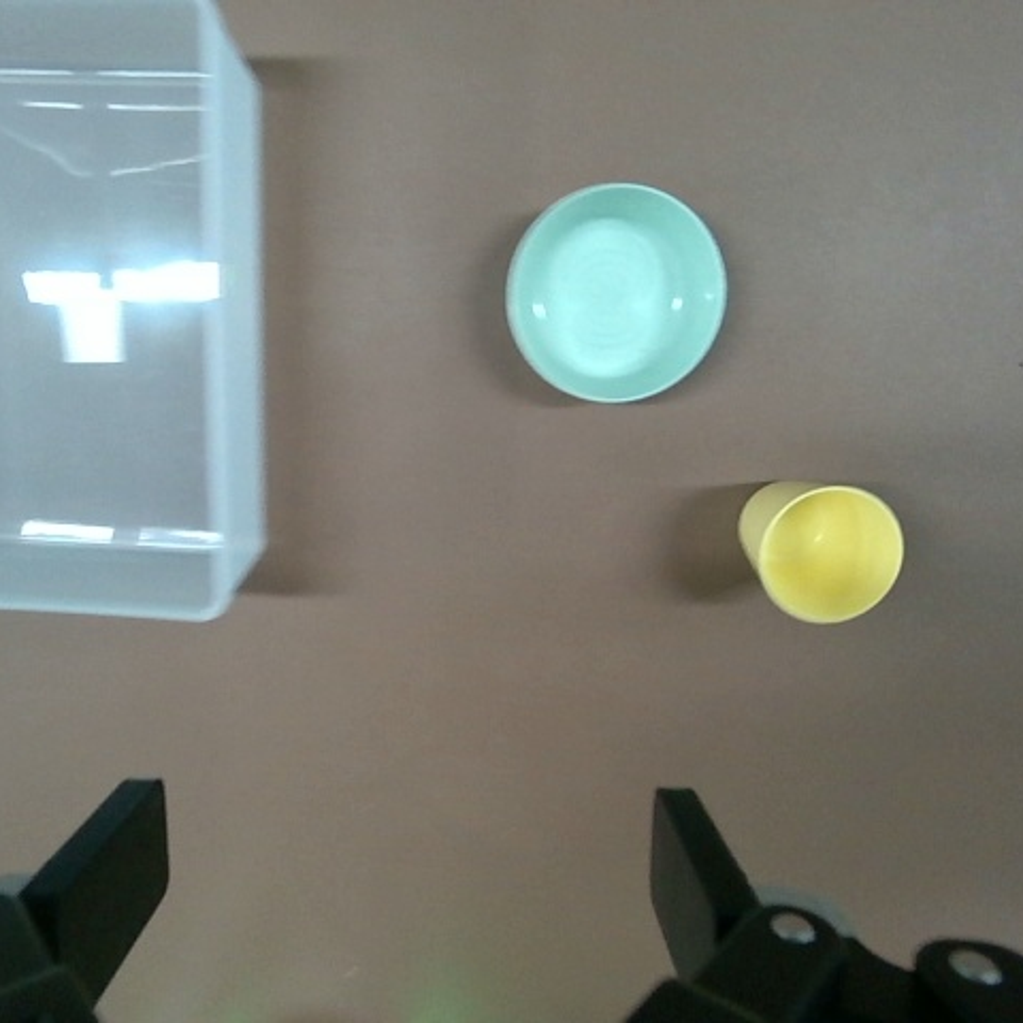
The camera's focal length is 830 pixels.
1. Does dragging the cup rightward take it away from the middle of the image?
yes
2. Suppose the cup gets nudged to the left in the picture; would it end up more centred?
yes
